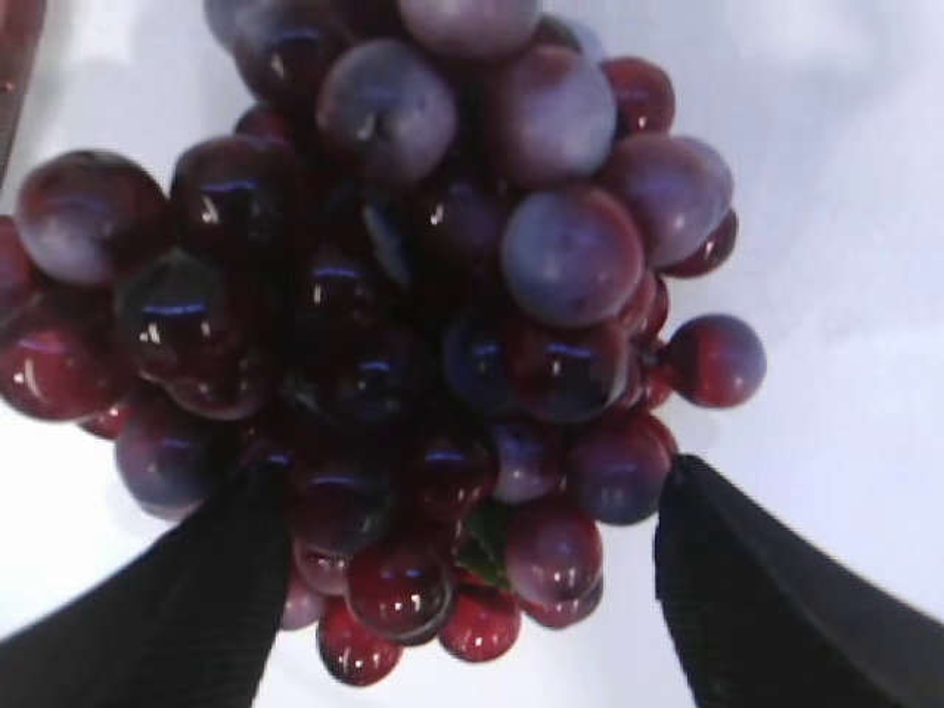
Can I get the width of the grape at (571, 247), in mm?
18mm
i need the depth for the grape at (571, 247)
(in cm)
9.2cm
